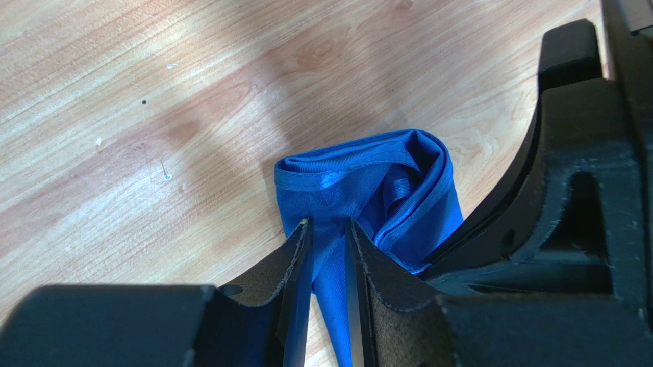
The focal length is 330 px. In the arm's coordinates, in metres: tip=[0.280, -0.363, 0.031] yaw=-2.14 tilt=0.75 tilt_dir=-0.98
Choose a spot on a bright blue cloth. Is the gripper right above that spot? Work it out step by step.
Bright blue cloth: pixel (375, 180)
Going straight down, the gripper lands at: (327, 227)
Offset right in the picture ≈ 0.021 m
Offset up in the picture ≈ 0.021 m
Picture right, in the arm's axes = (cos(yaw), sin(yaw)) = (cos(-2.14), sin(-2.14)) = (-0.539, -0.842)
Picture up, in the arm's axes = (-sin(yaw), cos(yaw)) = (0.842, -0.539)
Move = offset right × picture right + offset up × picture up = 0.021 × (-0.539, -0.842) + 0.021 × (0.842, -0.539) = (0.006, -0.029) m
New position = tip + move = (0.280, -0.363) + (0.006, -0.029) = (0.286, -0.392) m
Length of the move = √(0.006² + (-0.029)²) = 0.030 m
Lined up (within 0.02 m)? 0.030 ≥ 0.02, so no
